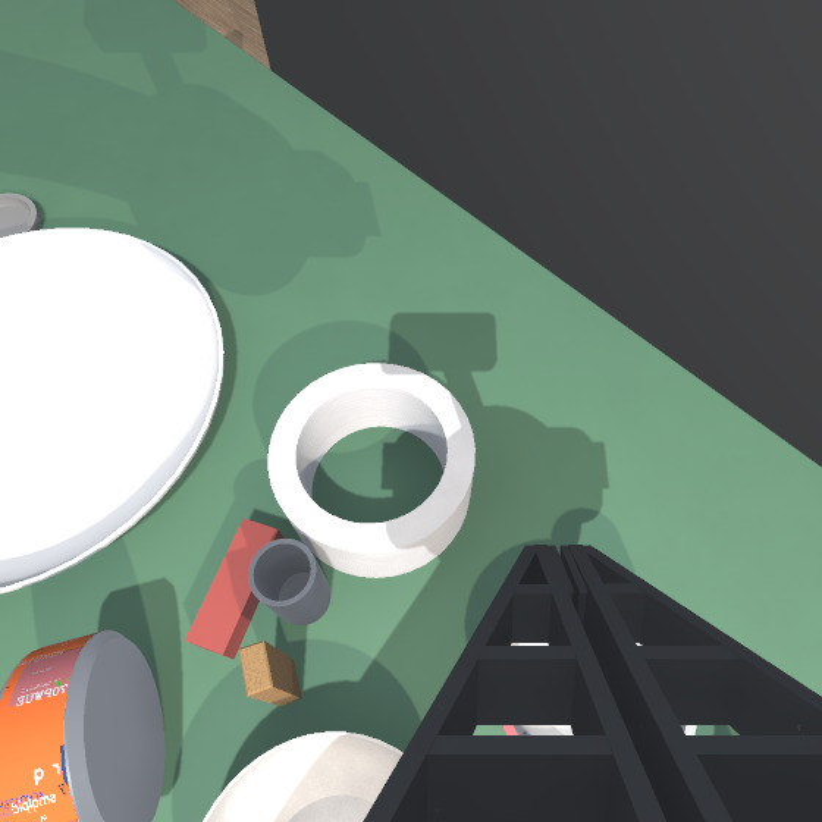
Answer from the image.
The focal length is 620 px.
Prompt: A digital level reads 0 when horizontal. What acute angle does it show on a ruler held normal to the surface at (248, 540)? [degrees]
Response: Approx. 90 deg

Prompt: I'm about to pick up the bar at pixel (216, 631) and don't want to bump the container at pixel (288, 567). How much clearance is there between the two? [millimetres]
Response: Approx. 6 millimeters

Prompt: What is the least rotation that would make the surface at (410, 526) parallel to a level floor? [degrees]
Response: Approx. 0 deg

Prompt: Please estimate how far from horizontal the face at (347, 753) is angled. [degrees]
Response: Approx. 50 deg

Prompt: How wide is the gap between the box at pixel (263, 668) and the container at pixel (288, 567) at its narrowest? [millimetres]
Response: Approx. 15 millimeters

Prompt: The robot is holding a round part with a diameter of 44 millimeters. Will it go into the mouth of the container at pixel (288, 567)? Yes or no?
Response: No

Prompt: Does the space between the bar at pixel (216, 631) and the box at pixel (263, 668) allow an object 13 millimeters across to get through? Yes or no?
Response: Yes

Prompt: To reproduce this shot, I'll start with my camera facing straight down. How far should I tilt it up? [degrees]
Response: Approx. 29 deg

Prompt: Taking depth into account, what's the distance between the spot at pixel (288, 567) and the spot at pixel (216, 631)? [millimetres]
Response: Approx. 44 millimeters

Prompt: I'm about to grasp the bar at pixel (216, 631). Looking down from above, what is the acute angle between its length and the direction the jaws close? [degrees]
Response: Approx. 72 deg

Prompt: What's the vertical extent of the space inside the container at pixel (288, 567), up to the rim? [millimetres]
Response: Approx. 49 millimeters

